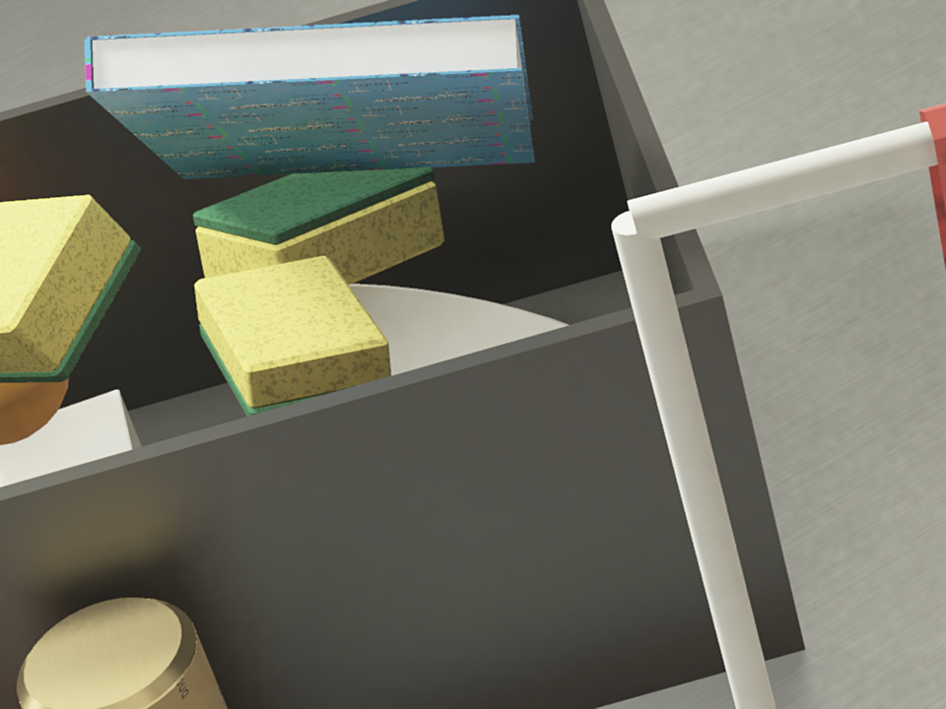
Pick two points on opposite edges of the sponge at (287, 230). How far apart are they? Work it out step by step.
Physical size ~ 10.6 cm
Edge pixels: (197, 235), (440, 222)
Size in the image = sqrt((440 - 197)**2 + (235 - 222)**2) = 243 px
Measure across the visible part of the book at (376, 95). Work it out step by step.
Physical size ~ 15.6 cm
Edge pixels: (106, 109), (529, 88)
Size in the image = sqrt((529 - 106)**2 + (109 - 88)**2) = 424 px
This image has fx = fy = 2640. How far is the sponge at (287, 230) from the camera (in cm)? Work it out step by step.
Distance from the camera = focal length * physical size / size in the image = 2640 * 10.6 / 243 = 115.2 cm
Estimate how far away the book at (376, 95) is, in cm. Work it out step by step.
Distance from the camera = focal length * physical size / size in the image = 2640 * 15.6 / 424 = 97.1 cm
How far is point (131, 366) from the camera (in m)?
1.256
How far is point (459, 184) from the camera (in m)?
1.225
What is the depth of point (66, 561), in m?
0.952
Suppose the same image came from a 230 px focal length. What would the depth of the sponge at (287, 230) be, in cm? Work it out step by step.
Distance from the camera = focal length * physical size / size in the image = 230 * 10.6 / 243 = 10.0 cm
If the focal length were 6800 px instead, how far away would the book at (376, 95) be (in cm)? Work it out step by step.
Distance from the camera = focal length * physical size / size in the image = 6800 * 15.6 / 424 = 250.2 cm
